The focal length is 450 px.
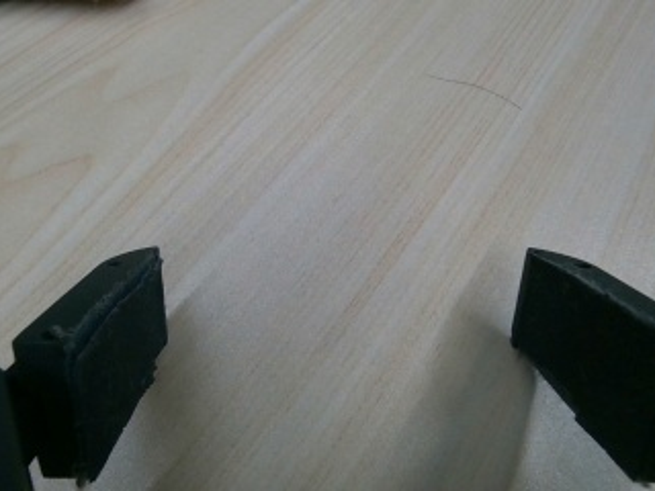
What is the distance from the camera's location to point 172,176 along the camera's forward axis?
0.404ft

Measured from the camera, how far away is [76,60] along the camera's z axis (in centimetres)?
14.2

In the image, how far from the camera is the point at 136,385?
7.5cm

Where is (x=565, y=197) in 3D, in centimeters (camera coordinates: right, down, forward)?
(6.6, -1.3, 12.8)

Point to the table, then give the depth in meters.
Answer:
[297, 154], 0.129 meters

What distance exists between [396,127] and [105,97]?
9.1 cm

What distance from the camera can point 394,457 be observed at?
94mm

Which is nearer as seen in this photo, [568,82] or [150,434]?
[150,434]

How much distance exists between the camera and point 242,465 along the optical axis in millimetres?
92

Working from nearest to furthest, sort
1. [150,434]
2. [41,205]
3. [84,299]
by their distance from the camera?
[84,299] → [150,434] → [41,205]

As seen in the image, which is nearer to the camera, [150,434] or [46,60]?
[150,434]

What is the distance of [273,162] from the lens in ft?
0.42

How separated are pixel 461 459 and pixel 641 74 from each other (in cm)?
13.9

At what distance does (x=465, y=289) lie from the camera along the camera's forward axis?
0.371 feet

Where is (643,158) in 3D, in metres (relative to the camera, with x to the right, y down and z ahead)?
(0.093, -0.026, 0.136)

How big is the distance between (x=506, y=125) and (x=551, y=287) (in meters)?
0.07

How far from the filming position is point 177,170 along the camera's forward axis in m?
0.12

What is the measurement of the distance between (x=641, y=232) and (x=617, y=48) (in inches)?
2.94
